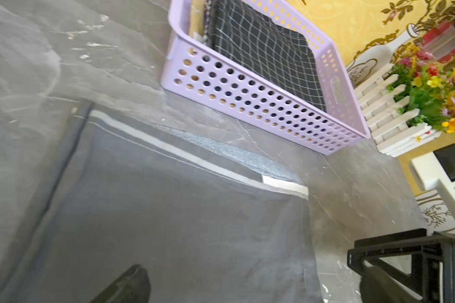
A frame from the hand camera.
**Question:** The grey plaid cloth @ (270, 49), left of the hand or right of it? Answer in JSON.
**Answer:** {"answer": "right"}

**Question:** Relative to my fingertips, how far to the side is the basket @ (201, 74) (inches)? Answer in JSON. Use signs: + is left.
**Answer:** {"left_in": 2.2}

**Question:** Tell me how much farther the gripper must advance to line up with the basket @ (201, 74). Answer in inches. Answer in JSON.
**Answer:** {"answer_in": 7.9}

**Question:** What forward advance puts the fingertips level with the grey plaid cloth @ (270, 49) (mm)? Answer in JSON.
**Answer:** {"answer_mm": 336}

